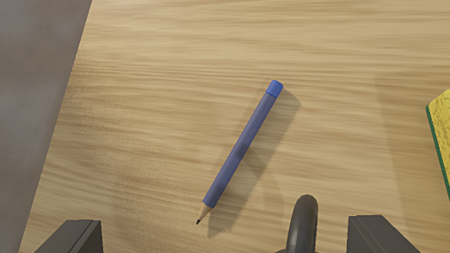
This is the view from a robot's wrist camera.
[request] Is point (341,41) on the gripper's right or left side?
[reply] Measured against the claw, point (341,41) lies right.
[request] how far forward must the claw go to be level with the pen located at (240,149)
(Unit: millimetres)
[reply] The along-axis distance from the fingertips to the pen located at (240,149) works out to 118 millimetres.
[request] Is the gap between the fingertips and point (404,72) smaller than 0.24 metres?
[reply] yes
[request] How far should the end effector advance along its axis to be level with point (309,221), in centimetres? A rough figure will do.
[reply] In the pointing direction, the distance still to close between the jaws and point (309,221) is 2 centimetres.
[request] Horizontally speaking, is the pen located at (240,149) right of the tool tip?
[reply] yes
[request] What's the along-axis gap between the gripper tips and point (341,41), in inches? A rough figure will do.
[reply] The along-axis distance from the fingertips to point (341,41) works out to 5 inches.
